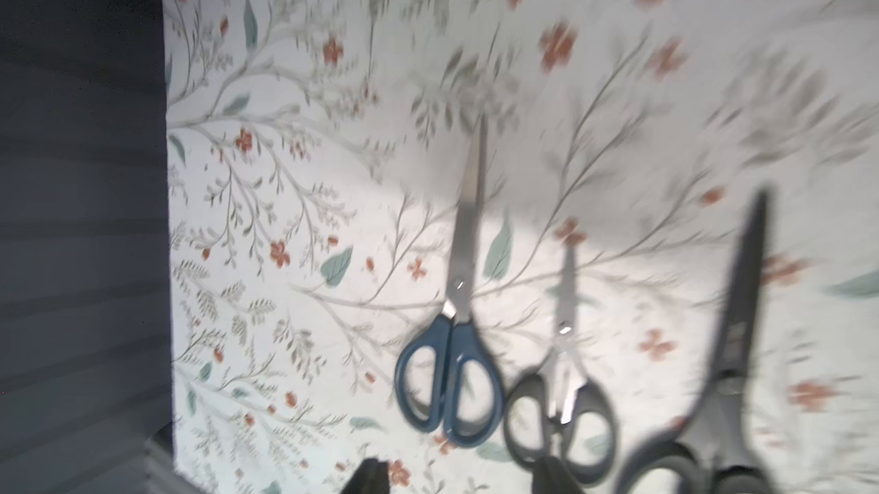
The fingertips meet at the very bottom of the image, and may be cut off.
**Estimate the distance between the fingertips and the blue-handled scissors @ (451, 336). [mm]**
About 105 millimetres

